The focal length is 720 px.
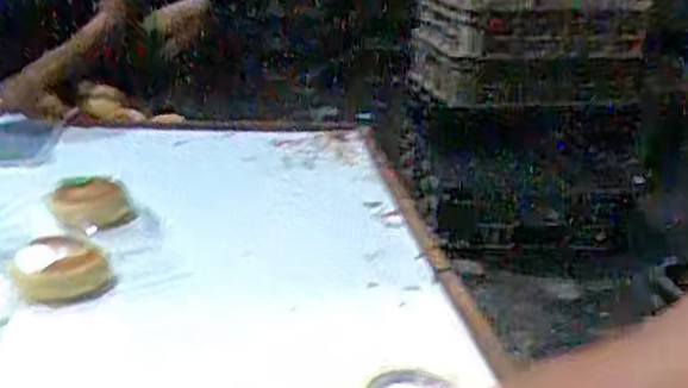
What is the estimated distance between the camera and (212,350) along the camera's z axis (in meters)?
0.94

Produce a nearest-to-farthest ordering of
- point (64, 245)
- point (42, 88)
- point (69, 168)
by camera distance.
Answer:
point (64, 245) < point (69, 168) < point (42, 88)

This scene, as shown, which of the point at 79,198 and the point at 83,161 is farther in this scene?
the point at 83,161

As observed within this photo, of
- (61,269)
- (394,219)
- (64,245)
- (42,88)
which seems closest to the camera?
(61,269)

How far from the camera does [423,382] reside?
2.090 feet

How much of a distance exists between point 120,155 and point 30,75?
0.48 m

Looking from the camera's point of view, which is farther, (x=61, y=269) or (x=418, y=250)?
(x=418, y=250)

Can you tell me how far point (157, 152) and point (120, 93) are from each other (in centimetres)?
35.0

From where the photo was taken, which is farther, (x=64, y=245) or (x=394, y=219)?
(x=394, y=219)

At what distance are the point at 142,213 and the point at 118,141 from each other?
0.33m

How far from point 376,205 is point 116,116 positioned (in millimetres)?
751

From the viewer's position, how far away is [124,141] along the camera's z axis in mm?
1216

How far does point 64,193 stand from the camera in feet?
3.08

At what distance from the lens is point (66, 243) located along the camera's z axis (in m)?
0.86

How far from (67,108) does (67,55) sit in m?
0.12

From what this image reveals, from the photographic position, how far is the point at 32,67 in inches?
59.70

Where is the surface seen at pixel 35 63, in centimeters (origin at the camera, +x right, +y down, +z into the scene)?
(-64.5, -27.2, 151.2)

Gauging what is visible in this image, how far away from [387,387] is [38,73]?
3.920 feet

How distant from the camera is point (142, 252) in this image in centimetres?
89.2

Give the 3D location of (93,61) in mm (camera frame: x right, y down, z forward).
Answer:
(-504, -267, 1457)

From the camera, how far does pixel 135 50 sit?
1.37 meters

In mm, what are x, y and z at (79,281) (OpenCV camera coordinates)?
(-275, 91, 750)

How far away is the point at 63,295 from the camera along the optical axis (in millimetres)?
743
